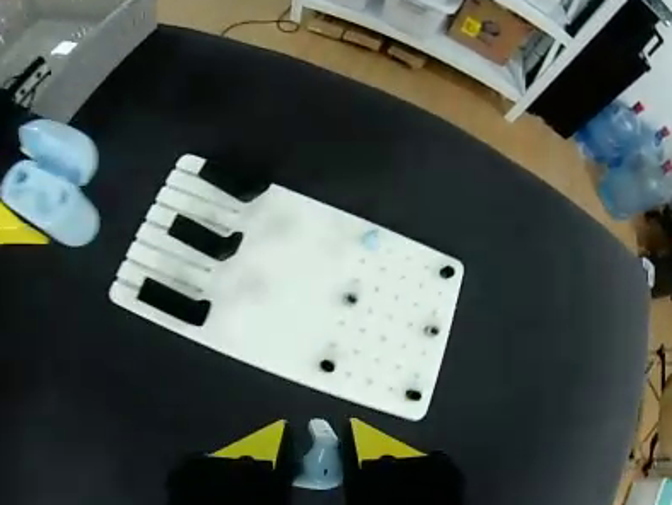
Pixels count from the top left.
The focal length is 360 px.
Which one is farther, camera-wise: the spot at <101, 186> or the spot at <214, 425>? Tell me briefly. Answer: I'd go with the spot at <101, 186>.
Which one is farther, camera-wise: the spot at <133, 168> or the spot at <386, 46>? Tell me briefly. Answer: I'd go with the spot at <386, 46>.
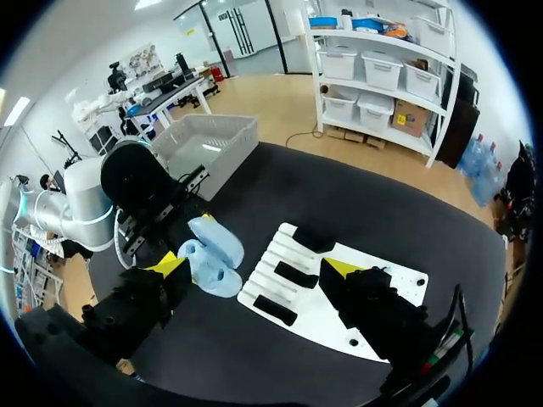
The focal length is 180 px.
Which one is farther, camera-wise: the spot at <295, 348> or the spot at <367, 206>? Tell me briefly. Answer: I'd go with the spot at <367, 206>.
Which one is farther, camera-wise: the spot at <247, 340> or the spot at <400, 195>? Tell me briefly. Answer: I'd go with the spot at <400, 195>.
